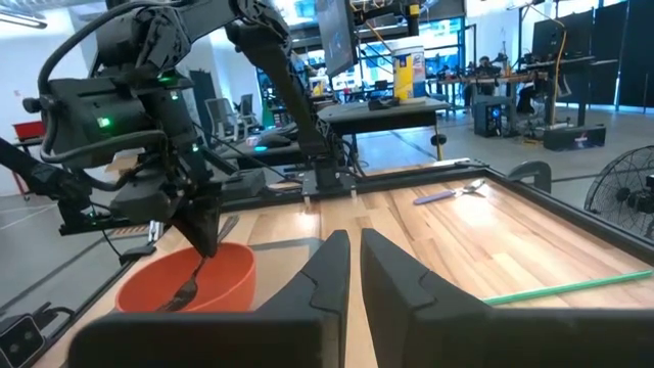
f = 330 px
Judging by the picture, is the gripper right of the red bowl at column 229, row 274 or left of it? right
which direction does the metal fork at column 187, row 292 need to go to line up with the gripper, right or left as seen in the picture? right
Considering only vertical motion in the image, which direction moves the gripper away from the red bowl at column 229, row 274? up
